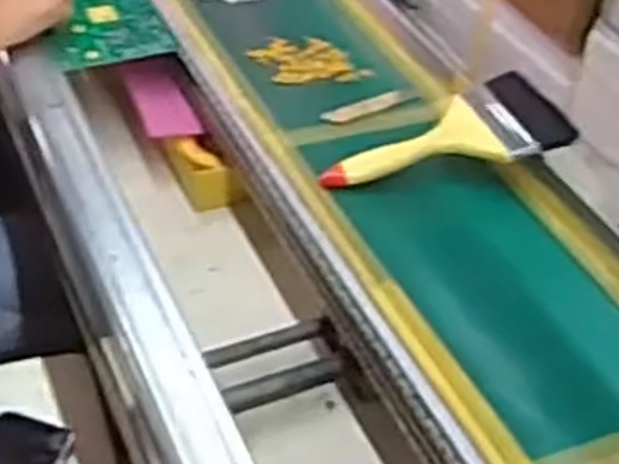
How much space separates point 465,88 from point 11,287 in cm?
49.0

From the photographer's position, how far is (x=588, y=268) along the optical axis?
2.714ft

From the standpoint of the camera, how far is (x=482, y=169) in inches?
34.88

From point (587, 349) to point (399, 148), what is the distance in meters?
0.217

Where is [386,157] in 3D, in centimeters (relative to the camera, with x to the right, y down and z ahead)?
(6.3, -6.2, 86.4)

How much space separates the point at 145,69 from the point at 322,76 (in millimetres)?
212

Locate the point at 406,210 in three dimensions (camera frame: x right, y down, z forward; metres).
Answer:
(0.081, -0.019, 0.878)

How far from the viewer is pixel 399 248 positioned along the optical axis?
0.866 m

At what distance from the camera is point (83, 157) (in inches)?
35.49

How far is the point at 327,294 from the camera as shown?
0.841m

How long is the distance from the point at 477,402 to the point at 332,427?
0.551ft

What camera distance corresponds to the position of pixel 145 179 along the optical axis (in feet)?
3.491

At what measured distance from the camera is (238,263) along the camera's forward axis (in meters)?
0.970

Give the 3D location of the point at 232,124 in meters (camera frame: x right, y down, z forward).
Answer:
(-0.068, -0.098, 0.962)

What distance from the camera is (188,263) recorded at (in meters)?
0.985

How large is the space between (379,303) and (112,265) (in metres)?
0.199

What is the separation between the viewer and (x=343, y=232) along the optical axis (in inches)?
33.09
